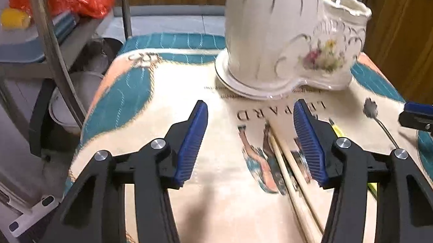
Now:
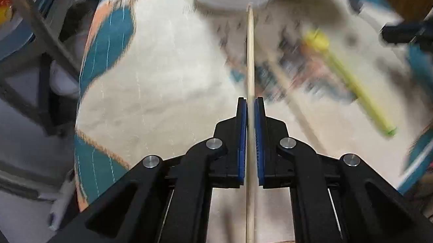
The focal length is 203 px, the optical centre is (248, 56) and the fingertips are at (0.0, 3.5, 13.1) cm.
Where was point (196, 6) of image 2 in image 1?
[218, 86]
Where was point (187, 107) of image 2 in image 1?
[197, 187]
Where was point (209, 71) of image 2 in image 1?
[224, 155]
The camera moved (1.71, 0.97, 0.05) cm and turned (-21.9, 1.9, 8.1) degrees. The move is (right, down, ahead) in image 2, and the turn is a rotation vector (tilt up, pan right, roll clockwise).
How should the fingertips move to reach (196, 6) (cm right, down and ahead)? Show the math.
Same point in image 1: (218, 86)
Lens distortion: too large to triangulate
Depth by eye ≈ 22.9 cm
Right of the camera ≈ -6.2 cm
Down from the camera ≈ -5.9 cm
Offset = (right, down, depth) - fingertips = (-6.2, -5.9, 22.9) - (0.0, 3.5, 13.1) = (-6.2, -9.4, 9.8) cm
Is that point where the fingertips would close? no
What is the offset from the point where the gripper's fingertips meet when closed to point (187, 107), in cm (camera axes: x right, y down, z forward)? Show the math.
Same point in image 1: (197, 187)
Lens distortion: large, but it mostly cancels out here
Corrected for the turn = (197, 187) rotated by (21.9, -1.9, -8.1) degrees = (209, 101)
Parallax in x = 209 - 187 = 22 px
Pixels from centre = 209 - 248 = -39 px
Depth = (focal length · move right - pixels from centre · move ahead) / parallax = (203 · 1.71 - (-39) · 0.05) / 22 = (347.13 - (-1.95)) / 22 = 349.08 / 22 = 15.9 cm
Right of the camera ≈ -5.1 cm
Down from the camera ≈ 4.2 cm
Offset = (right, down, depth) - fingertips = (-5.1, 4.2, 15.9) - (0.0, 3.5, 13.1) = (-5.1, 0.7, 2.8) cm
Is that point where the fingertips would close? no
